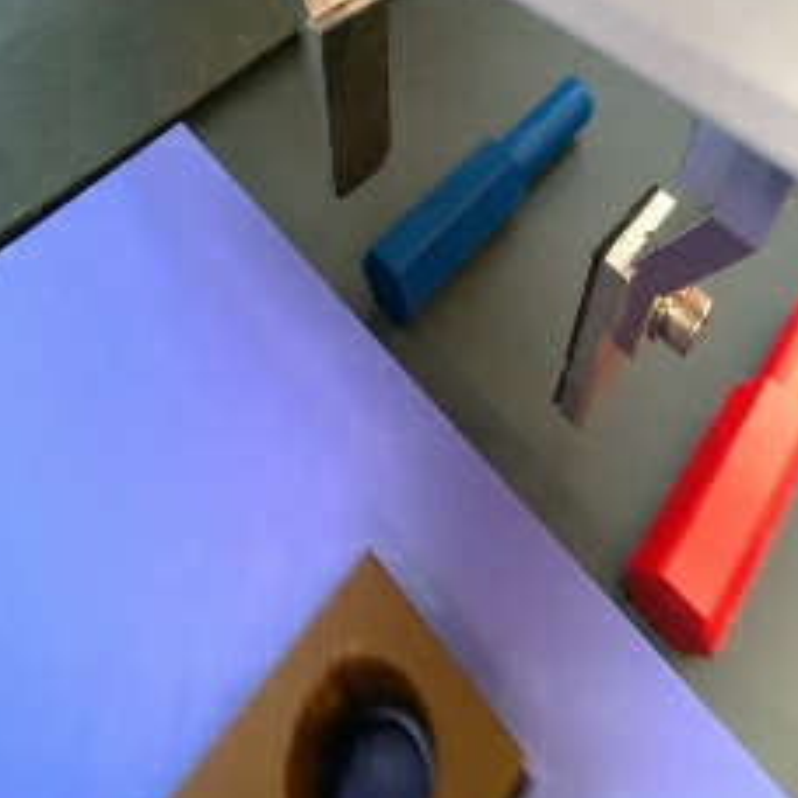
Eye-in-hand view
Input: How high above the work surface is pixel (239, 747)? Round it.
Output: About 6 cm
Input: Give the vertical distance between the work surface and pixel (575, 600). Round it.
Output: About 5 cm
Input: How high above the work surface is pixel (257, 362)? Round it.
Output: About 5 cm
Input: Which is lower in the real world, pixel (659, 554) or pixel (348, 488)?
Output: Pixel (659, 554)
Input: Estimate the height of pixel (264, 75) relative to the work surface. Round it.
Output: About 0 cm
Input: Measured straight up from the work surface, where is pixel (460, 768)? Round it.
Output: About 6 cm
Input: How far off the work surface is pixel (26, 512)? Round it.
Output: About 5 cm
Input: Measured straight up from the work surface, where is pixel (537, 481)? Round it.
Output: About 0 cm
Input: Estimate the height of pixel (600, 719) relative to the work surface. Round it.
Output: About 5 cm
